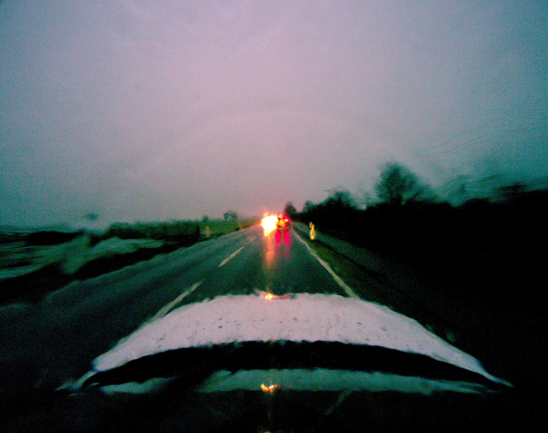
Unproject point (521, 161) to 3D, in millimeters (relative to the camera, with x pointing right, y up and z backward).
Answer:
(6413, 1398, -5393)

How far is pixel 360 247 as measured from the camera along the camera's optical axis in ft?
35.8

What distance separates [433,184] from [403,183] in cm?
959

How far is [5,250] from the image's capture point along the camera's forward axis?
22.9m

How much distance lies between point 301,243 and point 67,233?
38.2 meters

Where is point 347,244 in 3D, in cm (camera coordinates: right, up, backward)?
(415, -171, -1215)

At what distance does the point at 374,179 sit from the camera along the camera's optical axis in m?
19.8

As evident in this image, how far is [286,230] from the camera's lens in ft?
79.9

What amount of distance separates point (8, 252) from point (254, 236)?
24.9m

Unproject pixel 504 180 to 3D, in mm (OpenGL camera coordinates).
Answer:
(6370, 961, -5764)

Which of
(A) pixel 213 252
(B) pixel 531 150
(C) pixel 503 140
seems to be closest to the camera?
(B) pixel 531 150

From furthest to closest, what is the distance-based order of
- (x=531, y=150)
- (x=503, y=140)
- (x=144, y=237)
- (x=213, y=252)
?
1. (x=144, y=237)
2. (x=213, y=252)
3. (x=503, y=140)
4. (x=531, y=150)

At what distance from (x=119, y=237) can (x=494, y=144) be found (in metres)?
44.5

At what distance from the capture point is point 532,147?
4.98m

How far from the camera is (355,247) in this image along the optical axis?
1085cm

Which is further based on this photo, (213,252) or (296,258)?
(213,252)

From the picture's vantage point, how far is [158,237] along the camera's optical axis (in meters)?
29.4

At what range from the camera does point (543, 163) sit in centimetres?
507

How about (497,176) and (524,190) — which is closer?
(524,190)

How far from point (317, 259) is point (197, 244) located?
8.62 m

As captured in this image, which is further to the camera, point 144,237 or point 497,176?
point 144,237

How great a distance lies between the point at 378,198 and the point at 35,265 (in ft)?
82.5

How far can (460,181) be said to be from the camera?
25.8ft
